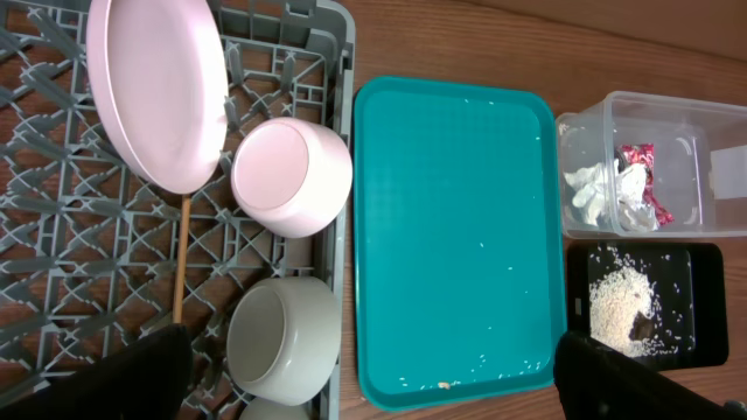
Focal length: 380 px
Q1. How do I get my jaws over to the round pinkish-white plate at <158, 95>? Need all three directions.
A1. left: 18.1 cm, up: 2.1 cm and forward: 25.3 cm

Q2. What direction, left or right, puts the gripper in line with the paler white bowl at <280, 343>?
A2. left

Q3. distance from fingertips to the small pinkish bowl at <292, 175>?
A3. 25.6 cm

